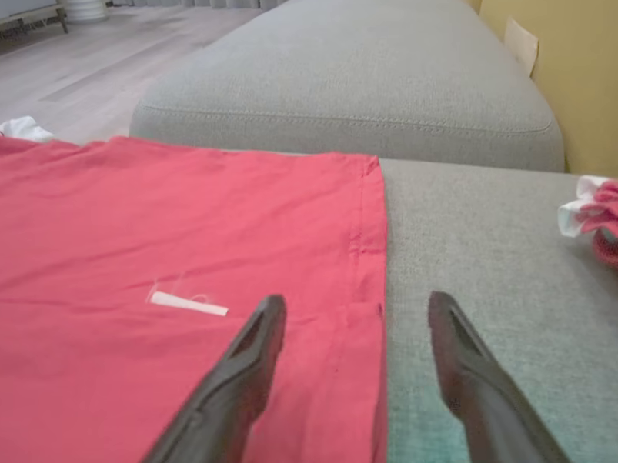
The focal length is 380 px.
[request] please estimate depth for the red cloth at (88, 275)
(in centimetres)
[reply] 16.1
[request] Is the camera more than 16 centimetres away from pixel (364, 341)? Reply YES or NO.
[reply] NO
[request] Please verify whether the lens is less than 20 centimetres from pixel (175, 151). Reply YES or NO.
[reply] NO
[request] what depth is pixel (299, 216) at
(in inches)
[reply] 7.6
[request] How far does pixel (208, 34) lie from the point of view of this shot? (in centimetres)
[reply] 254.1
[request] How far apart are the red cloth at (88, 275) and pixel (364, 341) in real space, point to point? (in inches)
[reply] 4.6
